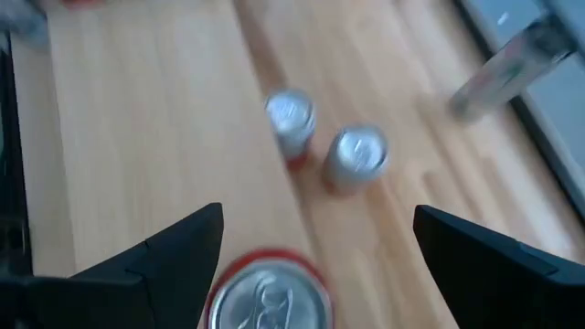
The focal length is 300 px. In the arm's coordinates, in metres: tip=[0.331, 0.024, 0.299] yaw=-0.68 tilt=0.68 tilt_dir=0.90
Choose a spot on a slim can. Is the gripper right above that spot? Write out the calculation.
Slim can: at (541, 46)
Going straight down, the gripper lands at: (312, 242)
Offset right in the image ~ 0.250 m
Offset up in the image ~ 0.205 m
Image right, in the arm's axes = (cos(yaw), sin(yaw)) = (cos(-0.68), sin(-0.68)) = (0.778, -0.629)
Image up, in the arm's axes = (-sin(yaw), cos(yaw)) = (0.629, 0.778)
Move = offset right * image right + offset up * image up = 0.250 * (0.778, -0.629) + 0.205 * (0.629, 0.778) = (0.323, 0.002) m
New position = tip + move = (0.331, 0.024) + (0.323, 0.002) = (0.654, 0.026) m
Length of the move = sqrt(0.323**2 + 0.002**2) = 0.323 m
Lined up (within 0.02 m)? 0.323 >= 0.02, so no
